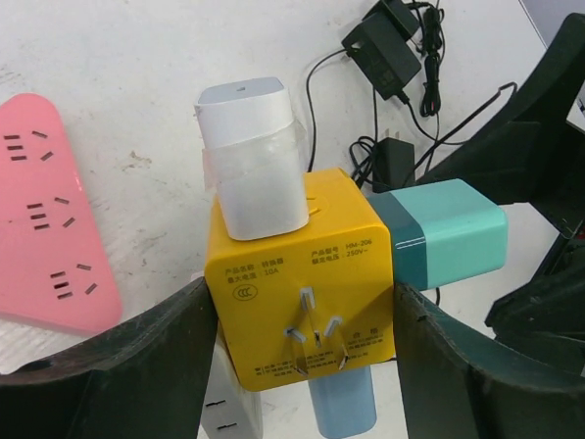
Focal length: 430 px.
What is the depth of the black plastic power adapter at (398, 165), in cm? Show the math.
Real size ≈ 4.1 cm
Opposite edges: (372, 165), (414, 165)
Size in pixels = 414 - 372 = 42 px
Depth = focal length · real size / size in pixels = 430 · 4.1 / 42 = 42.0 cm
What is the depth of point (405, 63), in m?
0.420
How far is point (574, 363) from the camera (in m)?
0.525
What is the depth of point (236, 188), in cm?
12.2
